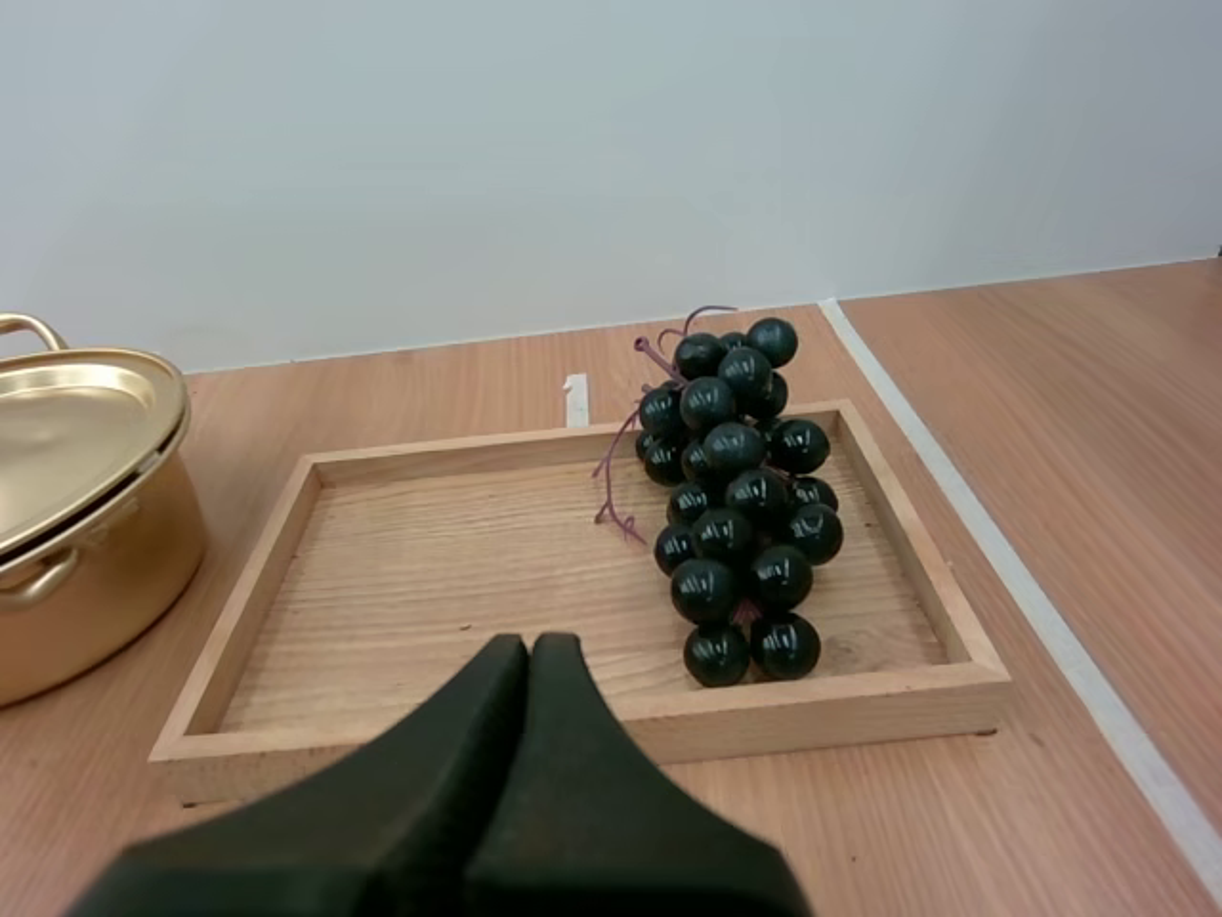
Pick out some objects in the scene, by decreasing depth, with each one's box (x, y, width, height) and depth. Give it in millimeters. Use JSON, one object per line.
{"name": "wooden tray", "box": [151, 401, 857, 401], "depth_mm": 301}
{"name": "gold metal pot", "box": [0, 315, 204, 390], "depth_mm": 259}
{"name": "black grape bunch", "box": [594, 306, 250, 382], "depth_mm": 235}

